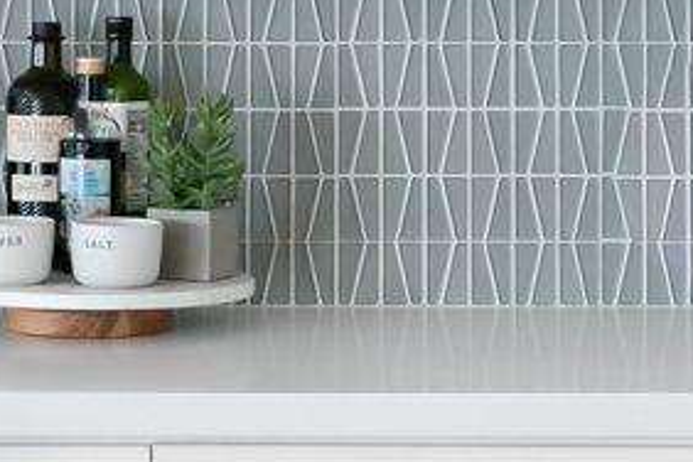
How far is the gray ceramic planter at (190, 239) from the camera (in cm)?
242.6
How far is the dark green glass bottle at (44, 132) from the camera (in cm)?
239.3
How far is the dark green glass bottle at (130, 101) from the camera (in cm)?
244.9
